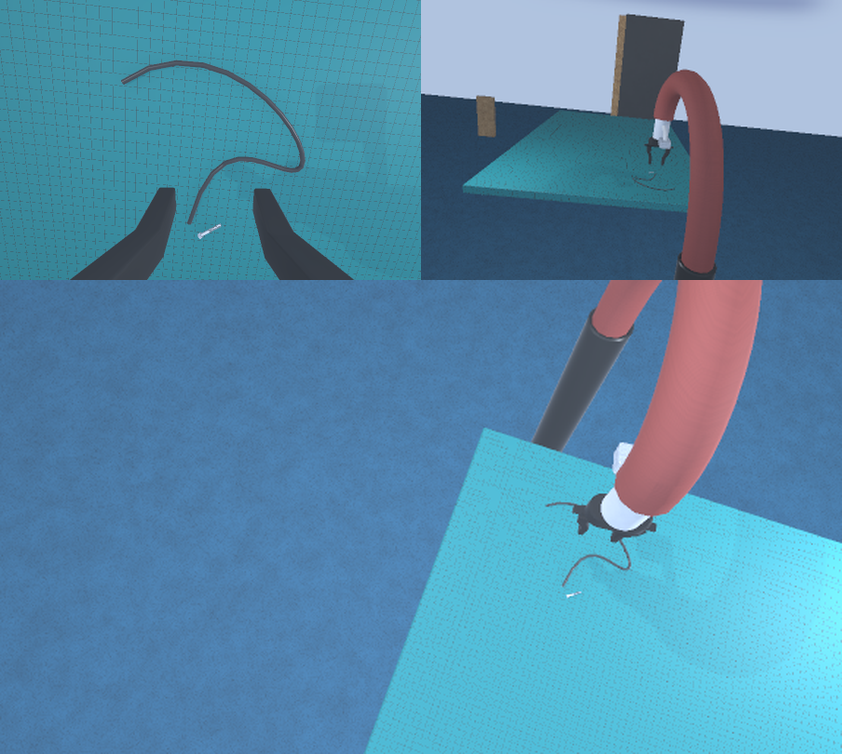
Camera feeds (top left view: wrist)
To face the bolt at (209, 231) head-on, the arm should shift in its camera frame down.
Depth-wise, along the approach, the bolt at (209, 231) lies in front of the fingers by 66 mm.
To line the gripper up with the bolt at (209, 231), it needs to move 5 mm to the left.
